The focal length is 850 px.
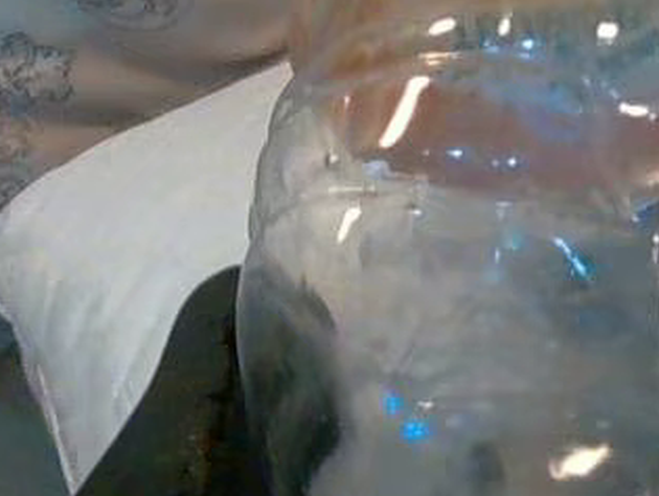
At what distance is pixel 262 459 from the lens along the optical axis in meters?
0.073

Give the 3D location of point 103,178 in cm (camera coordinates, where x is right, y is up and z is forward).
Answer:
(-18.0, 5.6, 71.3)

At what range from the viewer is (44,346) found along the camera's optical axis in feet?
2.001

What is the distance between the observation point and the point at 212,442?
0.222 ft

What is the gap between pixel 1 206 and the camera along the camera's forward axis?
730 mm

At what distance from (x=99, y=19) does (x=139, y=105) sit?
8.2 cm

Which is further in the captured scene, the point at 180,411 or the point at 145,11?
the point at 145,11

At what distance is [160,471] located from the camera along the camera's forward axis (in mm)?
65

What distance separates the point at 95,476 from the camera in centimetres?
6.8

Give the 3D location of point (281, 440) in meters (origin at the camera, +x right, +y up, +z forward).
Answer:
(-0.004, -0.016, 0.072)

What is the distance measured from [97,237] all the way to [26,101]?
0.204 meters

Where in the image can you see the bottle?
(542, 310)

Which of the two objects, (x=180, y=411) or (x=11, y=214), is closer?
(x=180, y=411)

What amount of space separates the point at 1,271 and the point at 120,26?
24.4 centimetres

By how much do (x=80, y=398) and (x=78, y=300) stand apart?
0.276ft

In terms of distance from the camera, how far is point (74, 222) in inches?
26.33

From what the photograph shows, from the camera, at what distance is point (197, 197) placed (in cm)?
62.3
